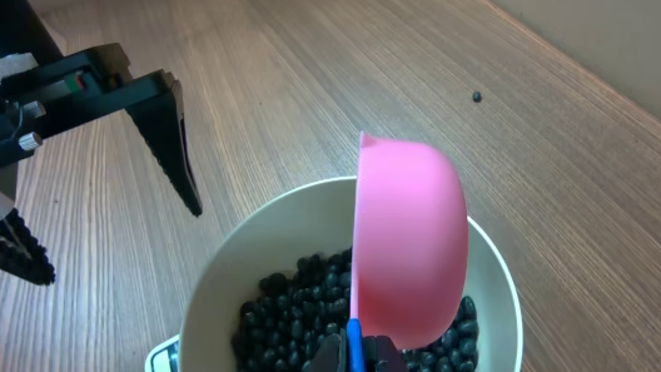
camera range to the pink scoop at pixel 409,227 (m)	0.12
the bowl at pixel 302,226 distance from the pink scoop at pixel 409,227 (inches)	6
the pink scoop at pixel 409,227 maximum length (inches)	3
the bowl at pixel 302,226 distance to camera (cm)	26
